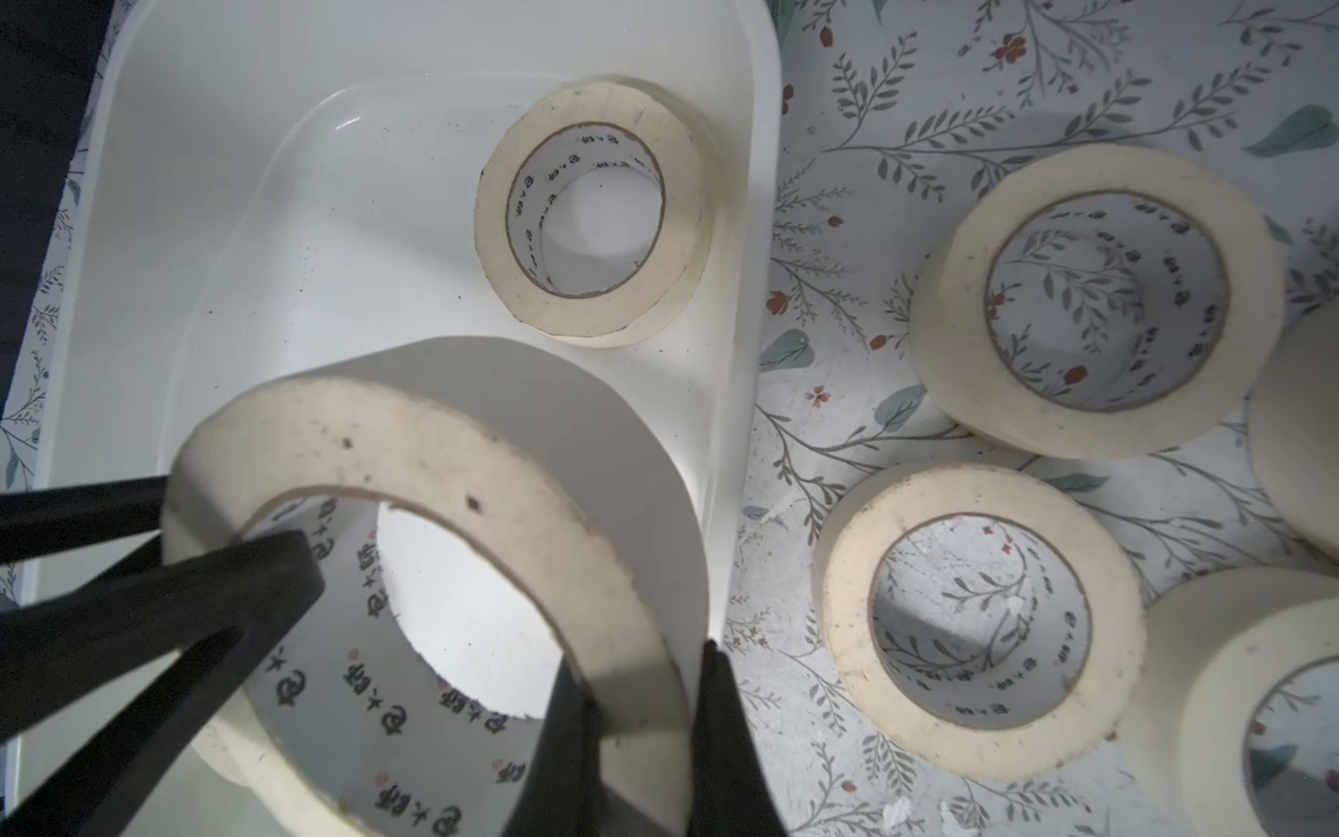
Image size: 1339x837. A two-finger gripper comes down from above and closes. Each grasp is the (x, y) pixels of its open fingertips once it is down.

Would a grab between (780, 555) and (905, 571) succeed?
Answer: Yes

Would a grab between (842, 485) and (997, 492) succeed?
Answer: No

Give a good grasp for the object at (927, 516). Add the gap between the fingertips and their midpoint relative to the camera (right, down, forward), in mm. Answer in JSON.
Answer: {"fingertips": [[845, 709], [909, 636]], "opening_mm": 44, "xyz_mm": [108, 116, 222]}

